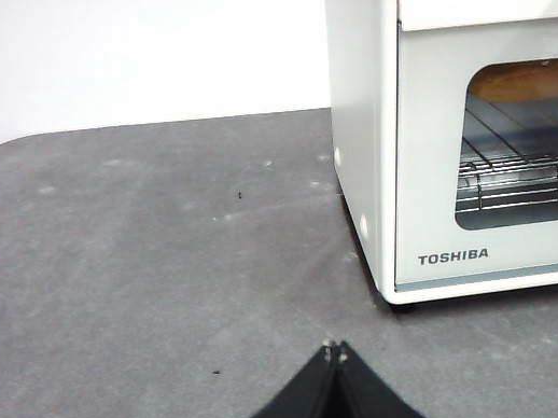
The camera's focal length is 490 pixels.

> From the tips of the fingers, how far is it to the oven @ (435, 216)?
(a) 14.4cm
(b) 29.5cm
a
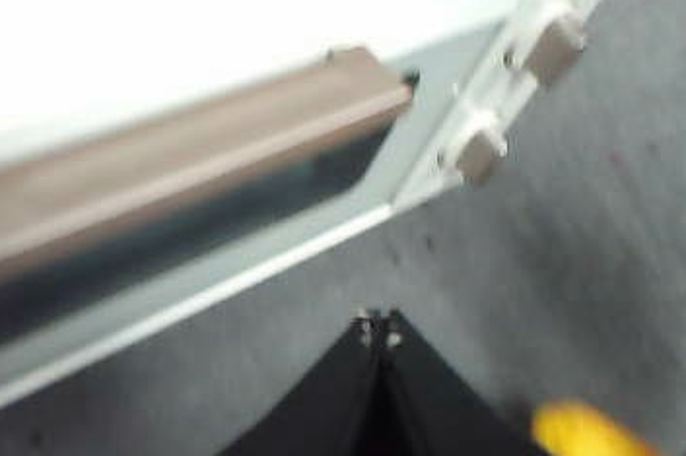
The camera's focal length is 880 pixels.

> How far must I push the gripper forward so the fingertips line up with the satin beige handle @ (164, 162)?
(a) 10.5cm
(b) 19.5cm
a
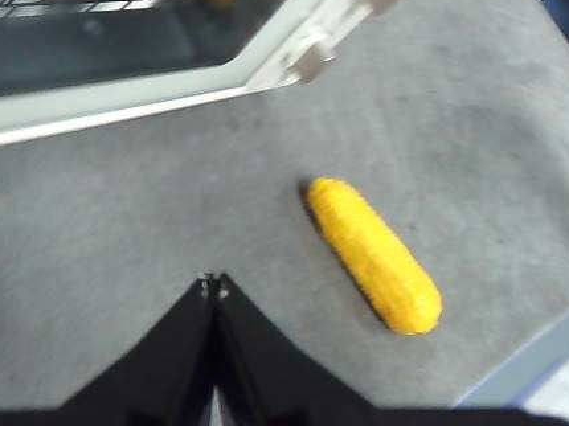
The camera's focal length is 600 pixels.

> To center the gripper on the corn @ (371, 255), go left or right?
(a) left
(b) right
b
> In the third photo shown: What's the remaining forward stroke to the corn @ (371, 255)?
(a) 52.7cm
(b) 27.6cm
b
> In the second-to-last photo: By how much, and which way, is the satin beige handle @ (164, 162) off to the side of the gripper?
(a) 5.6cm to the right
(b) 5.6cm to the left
b
